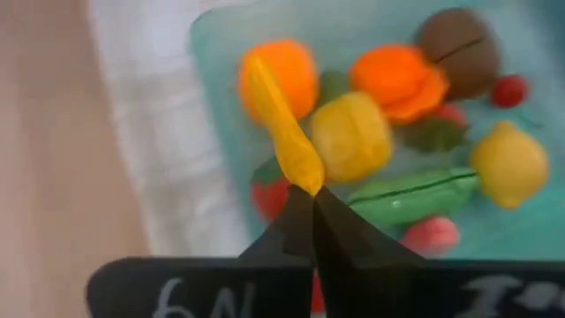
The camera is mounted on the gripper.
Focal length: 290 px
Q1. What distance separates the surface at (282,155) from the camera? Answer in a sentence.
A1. Seen from the camera, the surface at (282,155) lies at a depth of 113 mm.

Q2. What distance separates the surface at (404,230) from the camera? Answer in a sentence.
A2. Seen from the camera, the surface at (404,230) lies at a depth of 195 mm.

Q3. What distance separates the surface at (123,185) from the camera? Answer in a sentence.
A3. Seen from the camera, the surface at (123,185) lies at a depth of 194 mm.

